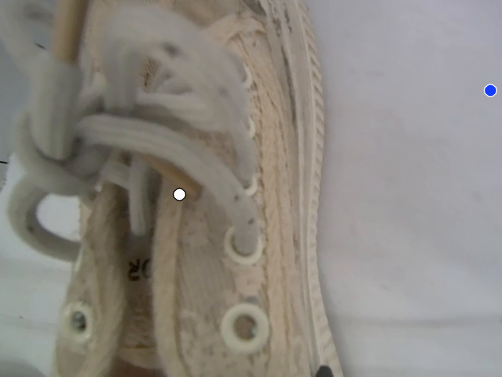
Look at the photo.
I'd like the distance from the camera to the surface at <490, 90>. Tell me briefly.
11.1 centimeters from the camera.
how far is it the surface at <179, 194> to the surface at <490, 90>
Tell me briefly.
That's roughly 12.1 centimeters.
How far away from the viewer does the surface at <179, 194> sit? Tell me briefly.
That's 7.1 centimeters.
